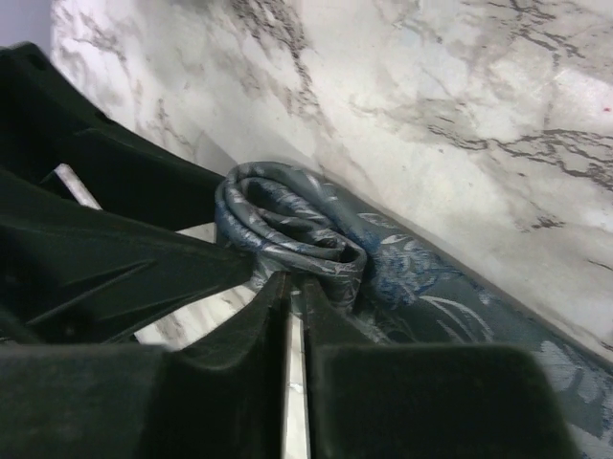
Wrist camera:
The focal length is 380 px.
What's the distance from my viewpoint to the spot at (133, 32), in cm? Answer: About 26.8 cm.
